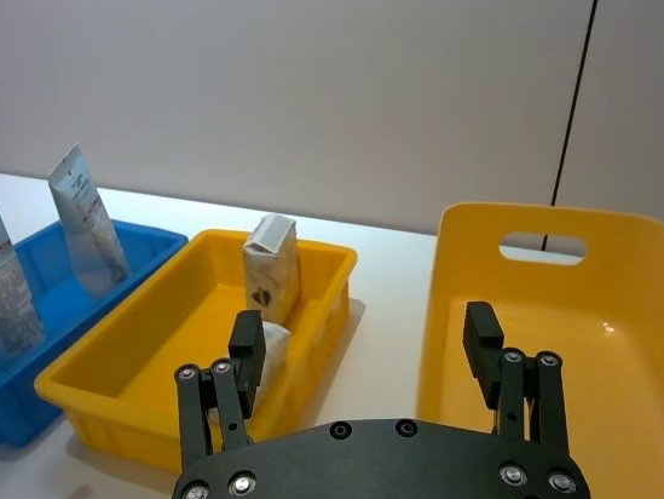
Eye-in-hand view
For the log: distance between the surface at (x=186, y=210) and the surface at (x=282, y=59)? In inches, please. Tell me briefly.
The distance from the surface at (x=186, y=210) to the surface at (x=282, y=59) is 10.3 in.
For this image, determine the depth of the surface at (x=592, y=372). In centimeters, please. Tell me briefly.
From where the picture was taken, the surface at (x=592, y=372) is about 42.6 cm away.
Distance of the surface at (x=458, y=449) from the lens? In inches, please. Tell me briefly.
The surface at (x=458, y=449) has a depth from the camera of 4.4 in.
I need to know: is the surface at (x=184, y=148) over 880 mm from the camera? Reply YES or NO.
NO
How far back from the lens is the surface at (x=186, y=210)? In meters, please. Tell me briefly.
The camera sees the surface at (x=186, y=210) at a depth of 0.708 m.
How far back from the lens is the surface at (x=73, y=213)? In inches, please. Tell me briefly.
The depth of the surface at (x=73, y=213) is 16.6 in.
